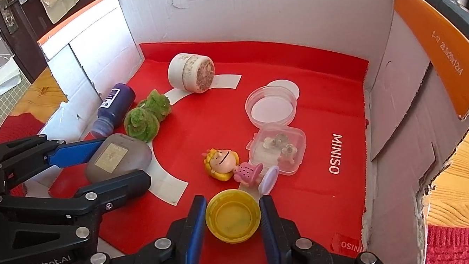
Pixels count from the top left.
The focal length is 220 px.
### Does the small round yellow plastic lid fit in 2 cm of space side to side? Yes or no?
No

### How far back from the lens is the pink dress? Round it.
Estimated at 13 cm.

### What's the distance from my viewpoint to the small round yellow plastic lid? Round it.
It's about 12 cm away.

